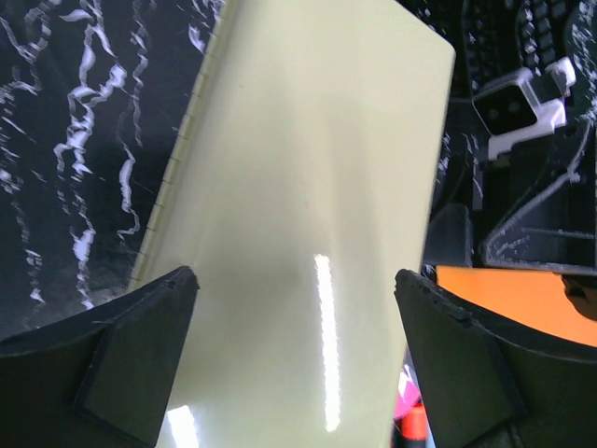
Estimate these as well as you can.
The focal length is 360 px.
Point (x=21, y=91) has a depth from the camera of 31 cm.
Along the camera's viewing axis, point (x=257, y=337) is 17 cm out.
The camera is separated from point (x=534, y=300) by 48 cm.
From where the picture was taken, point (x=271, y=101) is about 18 cm away.
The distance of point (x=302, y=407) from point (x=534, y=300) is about 44 cm.
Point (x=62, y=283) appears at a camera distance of 31 cm.
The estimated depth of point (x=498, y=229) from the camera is 21 cm.
